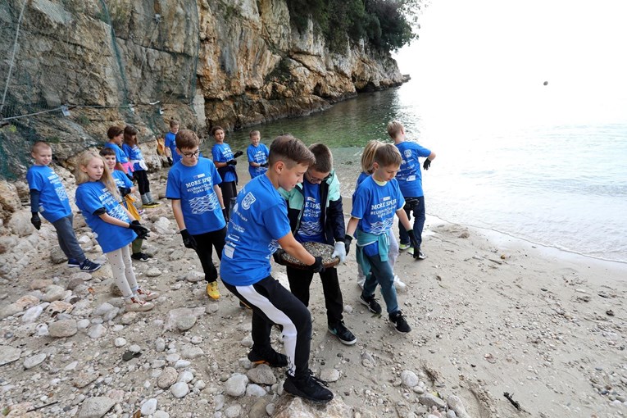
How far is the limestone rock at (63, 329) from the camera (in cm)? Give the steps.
Edges: (48, 330), (77, 326)
Real size ≈ 28.8 cm
Size in the image = √((77 - 48)² + (330 - 326)²) = 29 px
Focal length ≈ 310 px
Depth = focal length × real size / size in the image = 310 × 28.8 / 29 = 307.9 cm
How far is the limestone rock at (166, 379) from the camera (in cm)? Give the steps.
Edges: (167, 367), (167, 388)
Real size ≈ 17.4 cm
Size in the image = 388 - 367 = 21 px
Depth = focal length × real size / size in the image = 310 × 17.4 / 21 = 256.9 cm
